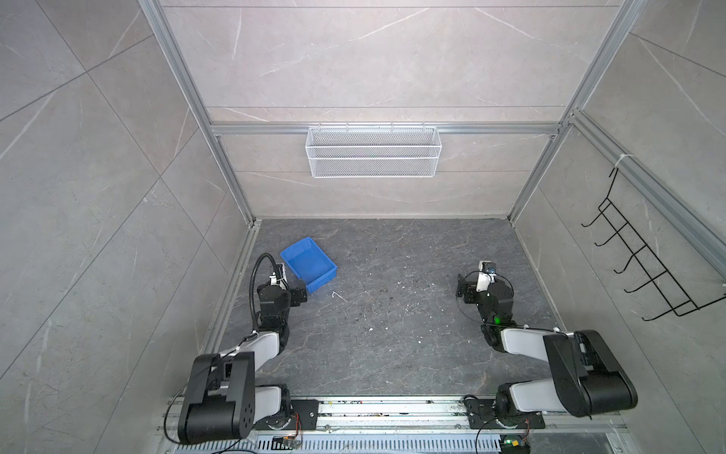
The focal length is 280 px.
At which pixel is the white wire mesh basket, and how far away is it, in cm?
(421, 157), 90.1 cm
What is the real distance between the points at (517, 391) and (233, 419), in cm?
59.3
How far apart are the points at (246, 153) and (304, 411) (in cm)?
88.0
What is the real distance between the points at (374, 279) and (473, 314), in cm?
36.7
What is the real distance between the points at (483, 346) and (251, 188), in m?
1.058
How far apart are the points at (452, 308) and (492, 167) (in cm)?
57.2
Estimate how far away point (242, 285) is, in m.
1.019
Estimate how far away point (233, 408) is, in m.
0.419
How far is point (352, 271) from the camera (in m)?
1.056
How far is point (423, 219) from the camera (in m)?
1.233
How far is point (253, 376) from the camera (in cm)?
47.4
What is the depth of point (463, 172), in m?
1.088
